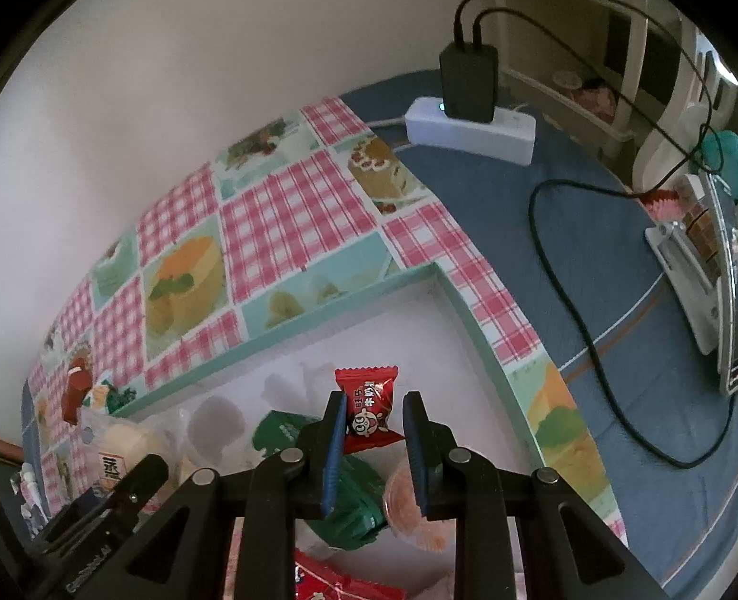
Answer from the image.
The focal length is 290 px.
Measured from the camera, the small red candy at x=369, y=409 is 4.7 inches away.
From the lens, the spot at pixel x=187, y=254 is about 9.8 inches away.
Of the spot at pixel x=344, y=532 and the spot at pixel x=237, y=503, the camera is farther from the spot at pixel x=344, y=532.
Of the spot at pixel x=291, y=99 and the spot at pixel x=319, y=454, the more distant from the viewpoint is the spot at pixel x=291, y=99.
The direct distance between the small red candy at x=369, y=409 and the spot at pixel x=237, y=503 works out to 2.8 inches.
